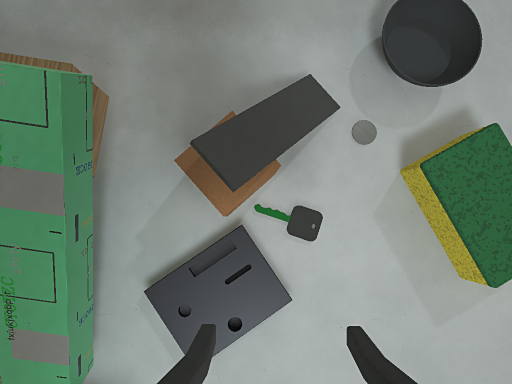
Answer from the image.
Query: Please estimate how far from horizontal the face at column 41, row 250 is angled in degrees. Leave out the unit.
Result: 22
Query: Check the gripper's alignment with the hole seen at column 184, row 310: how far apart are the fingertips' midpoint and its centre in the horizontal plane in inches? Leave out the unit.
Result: 3
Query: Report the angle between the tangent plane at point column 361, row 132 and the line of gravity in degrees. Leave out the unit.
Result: 90
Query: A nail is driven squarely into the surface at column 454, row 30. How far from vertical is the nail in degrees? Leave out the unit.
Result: 57
